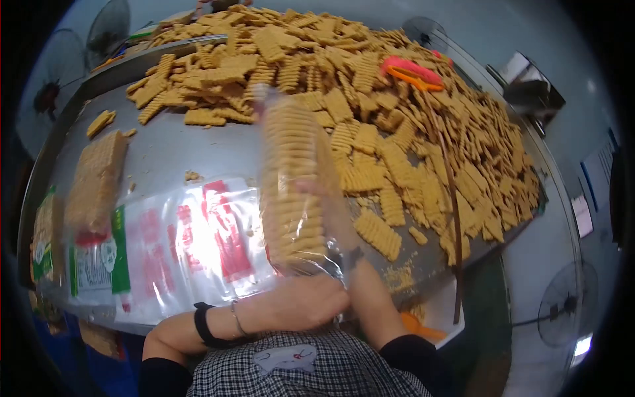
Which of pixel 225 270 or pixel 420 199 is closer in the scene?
pixel 225 270

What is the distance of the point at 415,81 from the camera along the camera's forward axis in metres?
0.680

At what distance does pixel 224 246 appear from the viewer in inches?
17.50

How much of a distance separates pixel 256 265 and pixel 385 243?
0.345 meters

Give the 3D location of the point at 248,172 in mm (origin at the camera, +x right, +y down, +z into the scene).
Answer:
(-187, -71, 544)

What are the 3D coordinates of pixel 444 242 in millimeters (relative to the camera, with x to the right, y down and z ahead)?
(438, 154, 585)

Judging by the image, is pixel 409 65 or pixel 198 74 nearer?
pixel 198 74

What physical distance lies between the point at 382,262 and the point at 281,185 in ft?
1.222

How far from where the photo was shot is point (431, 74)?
0.686 metres

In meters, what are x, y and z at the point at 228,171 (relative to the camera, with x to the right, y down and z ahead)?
(-0.249, -0.075, 0.541)

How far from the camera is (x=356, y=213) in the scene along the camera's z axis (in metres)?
0.576

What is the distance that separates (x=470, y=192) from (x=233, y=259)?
3.064 feet

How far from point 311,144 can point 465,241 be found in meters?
0.657

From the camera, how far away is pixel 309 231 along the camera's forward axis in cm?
31.4

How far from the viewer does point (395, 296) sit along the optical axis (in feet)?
1.522

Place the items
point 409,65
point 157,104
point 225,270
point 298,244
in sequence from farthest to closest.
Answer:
point 409,65 → point 157,104 → point 225,270 → point 298,244

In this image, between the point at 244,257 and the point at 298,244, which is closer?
the point at 298,244

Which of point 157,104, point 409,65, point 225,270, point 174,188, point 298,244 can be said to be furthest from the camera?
point 409,65

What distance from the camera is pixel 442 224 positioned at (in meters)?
0.620

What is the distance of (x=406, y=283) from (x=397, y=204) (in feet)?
0.806

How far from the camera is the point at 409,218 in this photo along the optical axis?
62.3 centimetres

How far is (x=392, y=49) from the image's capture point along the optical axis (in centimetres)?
79.4

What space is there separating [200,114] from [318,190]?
55.0 cm
